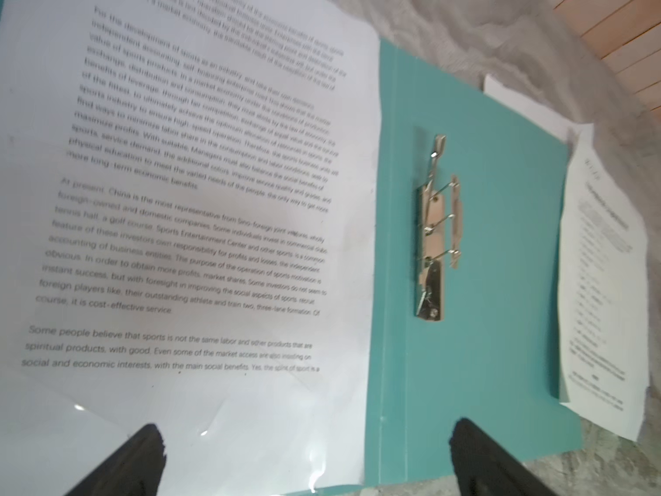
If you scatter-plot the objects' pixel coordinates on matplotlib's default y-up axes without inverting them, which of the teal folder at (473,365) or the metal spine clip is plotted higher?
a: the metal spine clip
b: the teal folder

b

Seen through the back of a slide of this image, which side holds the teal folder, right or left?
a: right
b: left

b

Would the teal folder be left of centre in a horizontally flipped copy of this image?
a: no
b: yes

b

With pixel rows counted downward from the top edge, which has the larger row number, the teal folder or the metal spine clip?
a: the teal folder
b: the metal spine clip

a

